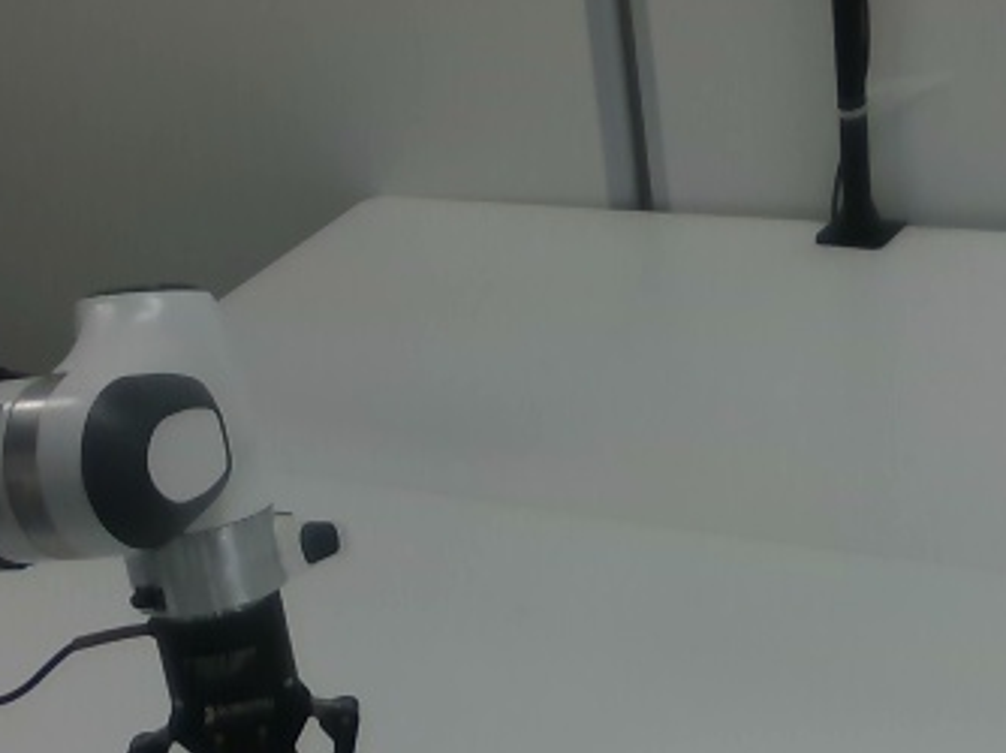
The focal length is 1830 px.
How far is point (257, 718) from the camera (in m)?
1.072
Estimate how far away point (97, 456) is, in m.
0.901
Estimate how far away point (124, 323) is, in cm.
96.3
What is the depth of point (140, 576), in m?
1.022
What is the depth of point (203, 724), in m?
1.070
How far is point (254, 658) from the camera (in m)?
1.041
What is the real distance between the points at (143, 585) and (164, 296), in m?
0.162
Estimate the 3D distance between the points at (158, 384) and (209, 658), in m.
0.169
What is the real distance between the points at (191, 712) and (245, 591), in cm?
9.1
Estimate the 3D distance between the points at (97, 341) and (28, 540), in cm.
11.1
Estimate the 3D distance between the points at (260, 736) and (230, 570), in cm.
10.8
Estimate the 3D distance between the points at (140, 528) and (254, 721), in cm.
18.3
